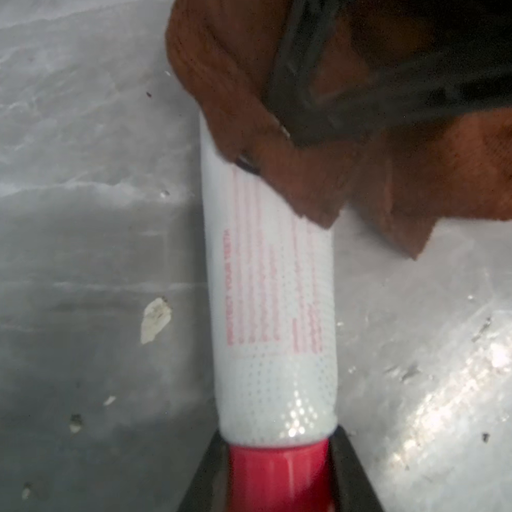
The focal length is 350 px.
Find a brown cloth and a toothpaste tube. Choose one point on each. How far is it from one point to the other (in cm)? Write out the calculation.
Brown cloth: pixel (500, 163), depth ≈ 9.4 cm
Toothpaste tube: pixel (269, 252), depth ≈ 8.8 cm
Gap in the image plane ≈ 6.7 cm
Depth gap = 9.4 − 8.8 = 0.6 cm
Total distance = √(gap in the image plane² + depth gap²) = √(6.7² + 0.6²) = 6.7 cm
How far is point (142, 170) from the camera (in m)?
0.118
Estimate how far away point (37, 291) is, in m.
0.111
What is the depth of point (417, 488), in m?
0.100
